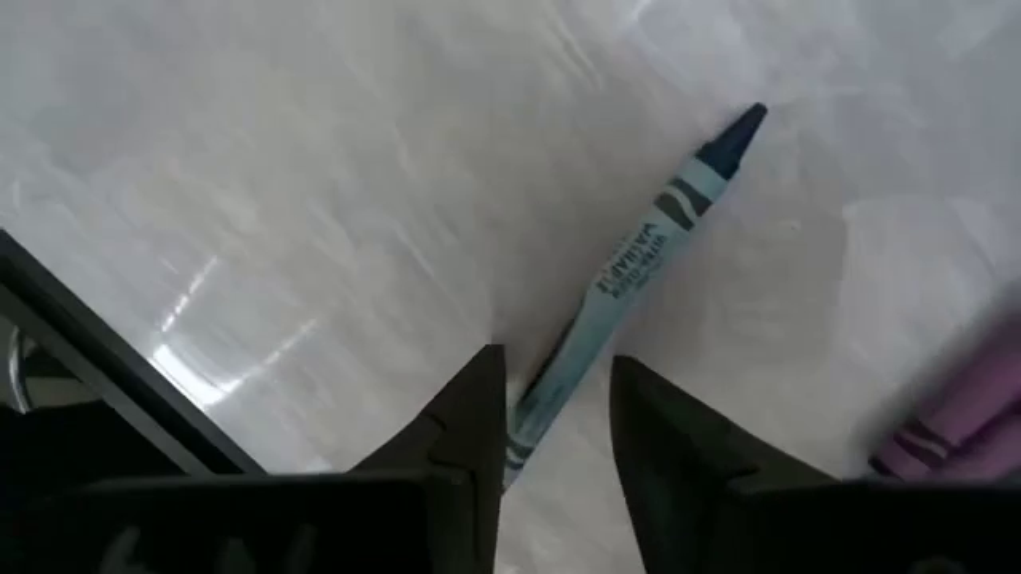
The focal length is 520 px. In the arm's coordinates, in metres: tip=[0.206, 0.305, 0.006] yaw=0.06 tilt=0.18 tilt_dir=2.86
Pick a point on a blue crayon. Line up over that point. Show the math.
Blue crayon: at (638, 270)
Going straight down, the gripper lands at: (567, 378)
Error right in the picture ≈ 0.013 m
Error up in the picture ≈ 0.026 m
Picture right, in the arm's axes = (cos(yaw), sin(yaw)) = (cos(0.06), sin(0.06)) = (0.998, 0.060)
Picture up, in the arm's axes = (-sin(yaw), cos(yaw)) = (-0.060, 0.998)
Move = error right × picture right + error up × picture up = 0.013 × (0.998, 0.060) + 0.026 × (-0.060, 0.998) = (0.011, 0.027) m
Target = tip + move = (0.206, 0.305) + (0.011, 0.027) = (0.217, 0.332) m
Length of the move = √(0.011² + 0.027²) = 0.029 m
Lined up before moving (within 0.02 m)? 0.029 ≥ 0.02, so no
